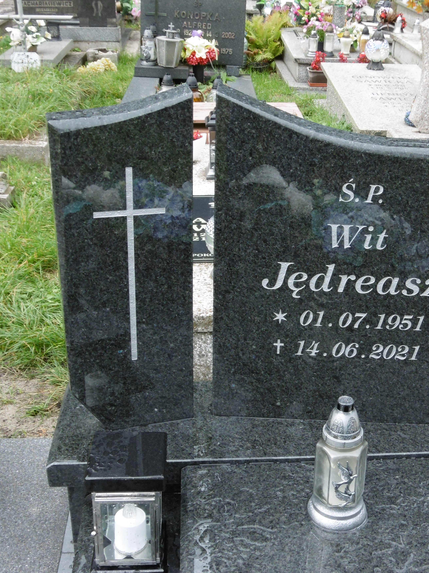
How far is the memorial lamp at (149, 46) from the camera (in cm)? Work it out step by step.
Edge pixels: (147, 27), (149, 66)
True size ≈ 26.6 cm
Size in pixels = √((149 - 147)² + (66 - 27)²) = 39 px
Focal length ≈ 840 px
Distance = focal length × true size / size in pixels = 840 × 26.6 / 39 = 572.9 cm
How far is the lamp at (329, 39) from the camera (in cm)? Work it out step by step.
Edge pixels: (330, 23), (327, 56)
True size ≈ 26.6 cm
Size in pixels = √((330 - 327)² + (56 - 23)²) = 33 px
Distance = focal length × true size / size in pixels = 840 × 26.6 / 33 = 677.1 cm
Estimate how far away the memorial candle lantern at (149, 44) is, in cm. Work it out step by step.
Edge pixels: (148, 27), (150, 66)
True size ≈ 26.8 cm
Size in pixels = √((150 - 148)² + (66 - 27)²) = 39 px
Distance = focal length × true size / size in pixels = 840 × 26.8 / 39 = 577.2 cm
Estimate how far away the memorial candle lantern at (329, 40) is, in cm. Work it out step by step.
Edge pixels: (330, 23), (327, 57)
True size ≈ 27.1 cm
Size in pixels = √((330 - 327)² + (57 - 23)²) = 34 px
Distance = focal length × true size / size in pixels = 840 × 27.1 / 34 = 669.5 cm
